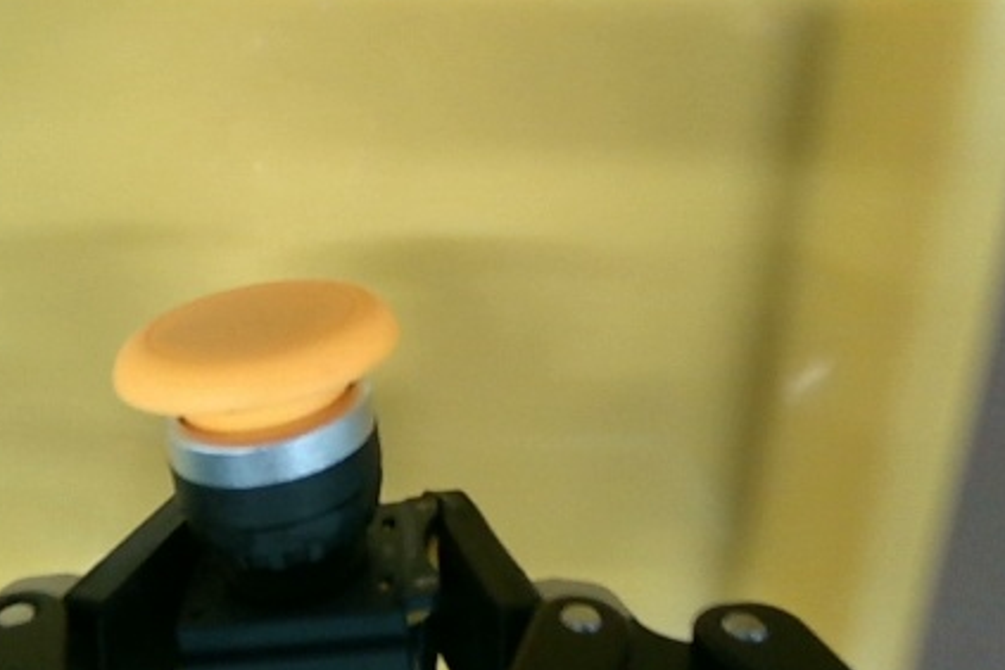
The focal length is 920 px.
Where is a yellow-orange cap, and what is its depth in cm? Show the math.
Location: (257, 357)
Edge pixels: (117, 358), (381, 358)
Apparent size = 381 − 117 = 264 px
Actual size ≈ 3.5 cm
Distance from the camera = focal length × actual size ÷ apparent size = 920 × 3.5 ÷ 264 = 12.2 cm
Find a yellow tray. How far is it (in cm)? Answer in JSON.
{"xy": [649, 77], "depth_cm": 17.6}
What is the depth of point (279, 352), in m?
0.12
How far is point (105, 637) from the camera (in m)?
0.11
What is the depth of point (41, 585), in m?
0.12
